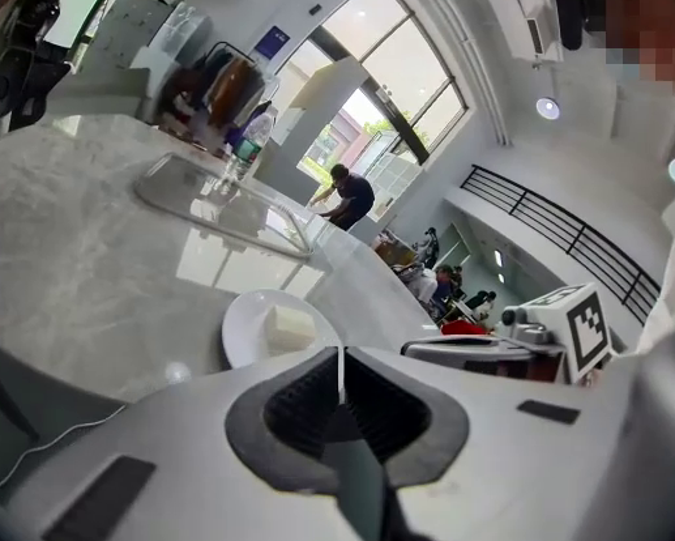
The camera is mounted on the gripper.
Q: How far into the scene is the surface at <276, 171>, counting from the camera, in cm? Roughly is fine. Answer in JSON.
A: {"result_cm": 165}
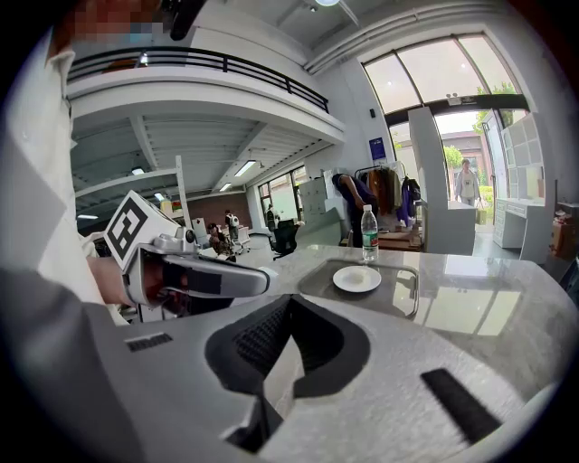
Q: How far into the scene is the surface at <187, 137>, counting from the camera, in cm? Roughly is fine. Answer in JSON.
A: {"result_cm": 188}
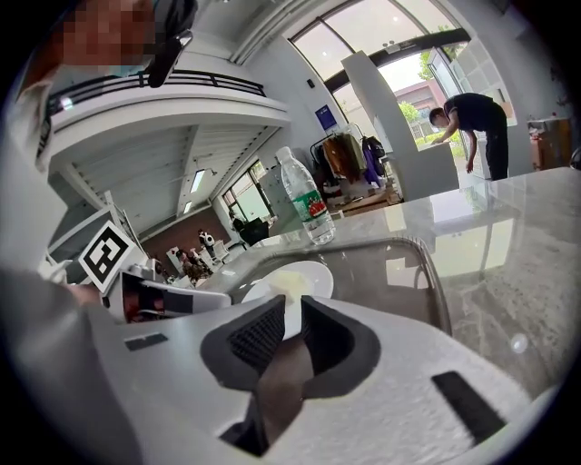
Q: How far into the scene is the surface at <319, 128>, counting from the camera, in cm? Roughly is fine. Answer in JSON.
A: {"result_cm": 244}
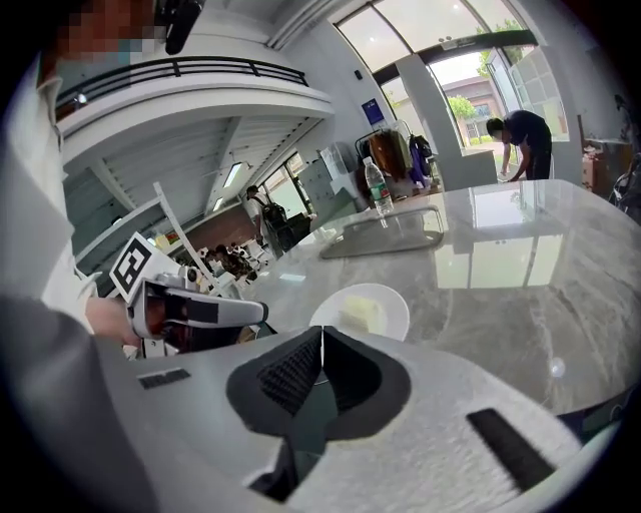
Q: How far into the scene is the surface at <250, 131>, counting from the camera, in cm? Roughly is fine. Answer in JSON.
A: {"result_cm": 233}
